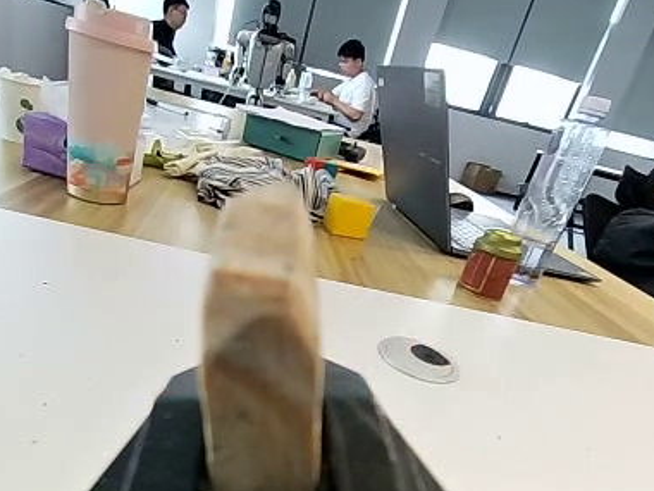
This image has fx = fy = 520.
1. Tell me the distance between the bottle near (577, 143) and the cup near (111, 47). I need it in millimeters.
About 513 millimeters.
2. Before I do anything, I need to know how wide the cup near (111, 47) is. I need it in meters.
About 0.070 meters.
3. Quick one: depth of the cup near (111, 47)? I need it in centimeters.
About 47.8 centimeters.
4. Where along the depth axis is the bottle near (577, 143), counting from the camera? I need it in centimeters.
About 59.2 centimeters.
